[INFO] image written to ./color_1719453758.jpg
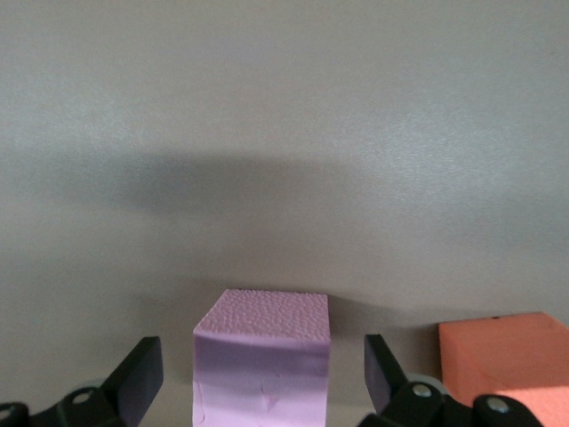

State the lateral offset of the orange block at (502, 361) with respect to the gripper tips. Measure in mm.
right: 111
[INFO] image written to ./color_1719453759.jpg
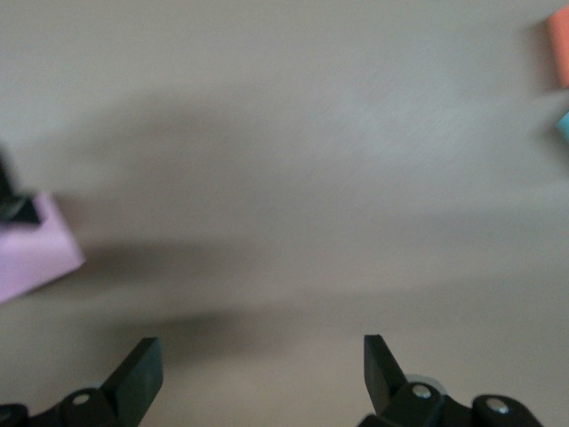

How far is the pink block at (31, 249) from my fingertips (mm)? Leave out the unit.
225
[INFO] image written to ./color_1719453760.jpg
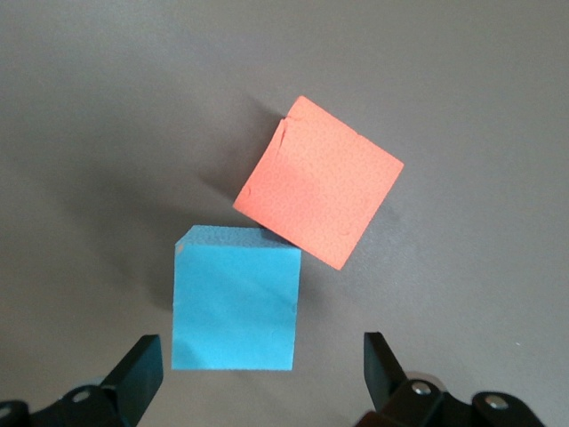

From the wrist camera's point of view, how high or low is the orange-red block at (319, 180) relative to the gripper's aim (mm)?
up: 75
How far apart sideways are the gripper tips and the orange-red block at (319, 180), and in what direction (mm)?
right: 26
